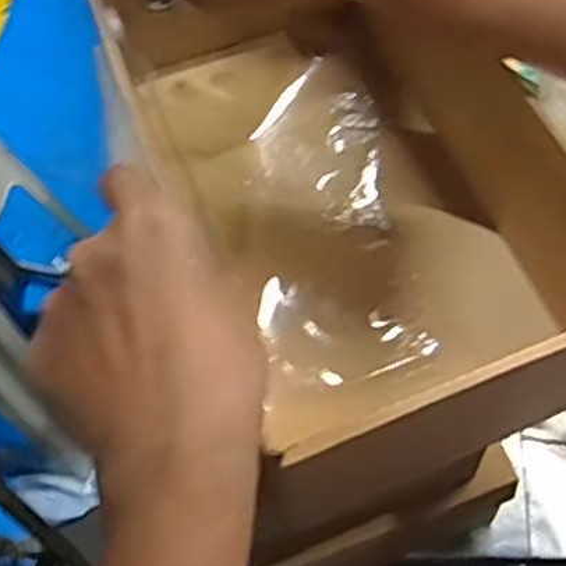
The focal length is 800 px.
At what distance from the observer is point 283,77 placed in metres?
0.513

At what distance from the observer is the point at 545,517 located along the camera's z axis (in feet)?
1.935

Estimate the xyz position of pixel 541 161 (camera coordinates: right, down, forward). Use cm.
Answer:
(12.3, -5.8, 36.9)

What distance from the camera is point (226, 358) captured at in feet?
0.827

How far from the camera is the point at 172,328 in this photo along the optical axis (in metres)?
0.250

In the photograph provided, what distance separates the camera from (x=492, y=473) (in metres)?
0.496

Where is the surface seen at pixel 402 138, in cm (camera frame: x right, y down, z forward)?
(7.4, -9.0, 48.8)

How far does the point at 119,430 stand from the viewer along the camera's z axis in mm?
244

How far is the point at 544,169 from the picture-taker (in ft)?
1.203

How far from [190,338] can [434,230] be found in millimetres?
237

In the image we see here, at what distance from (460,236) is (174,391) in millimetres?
250

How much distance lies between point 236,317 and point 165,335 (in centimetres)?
2.5

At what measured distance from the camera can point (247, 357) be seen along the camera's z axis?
0.844ft

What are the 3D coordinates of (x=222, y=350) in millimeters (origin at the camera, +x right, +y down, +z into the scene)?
(-18, 20, 253)

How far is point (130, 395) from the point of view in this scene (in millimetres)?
244
